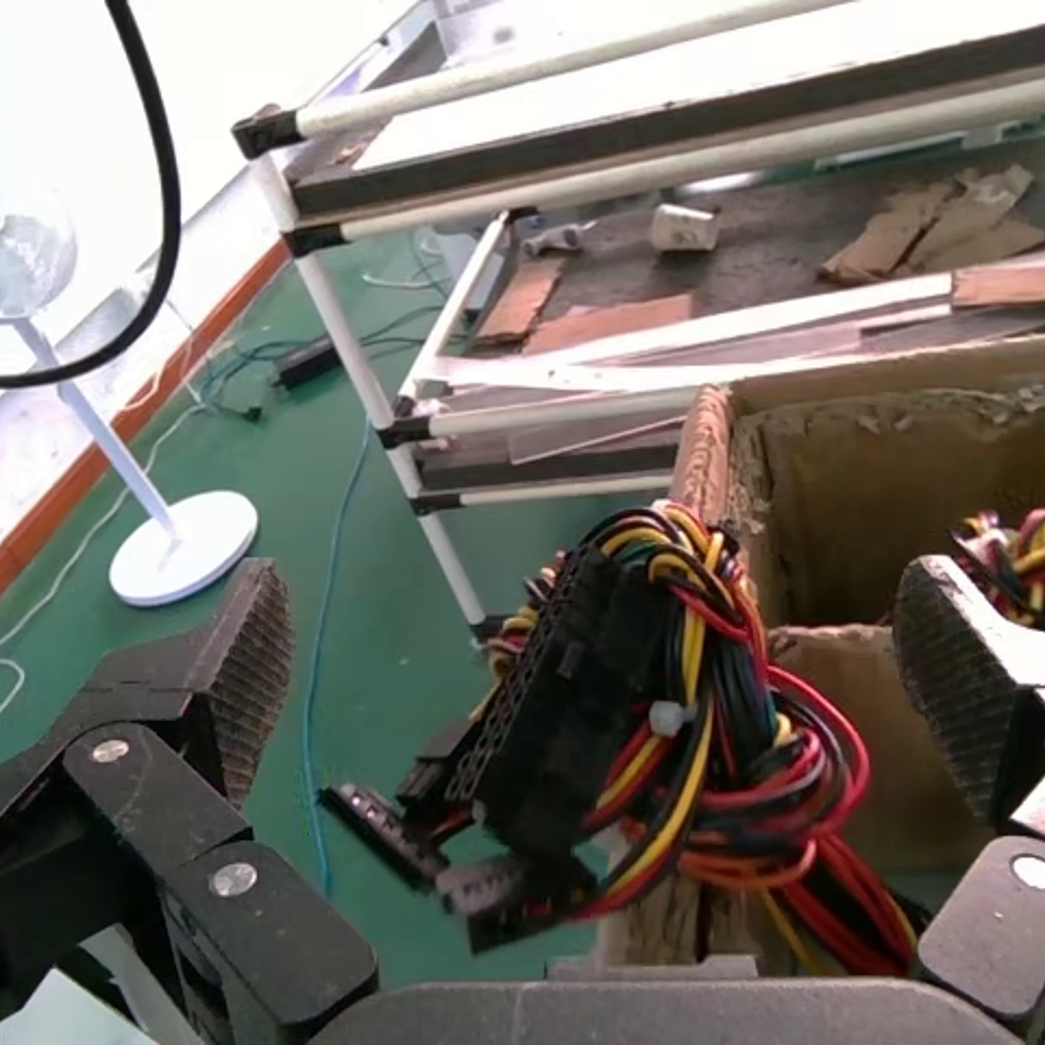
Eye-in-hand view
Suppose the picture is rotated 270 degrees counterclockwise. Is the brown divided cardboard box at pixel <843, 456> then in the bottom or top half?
Bottom

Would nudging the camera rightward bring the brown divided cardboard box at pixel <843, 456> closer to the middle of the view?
Yes

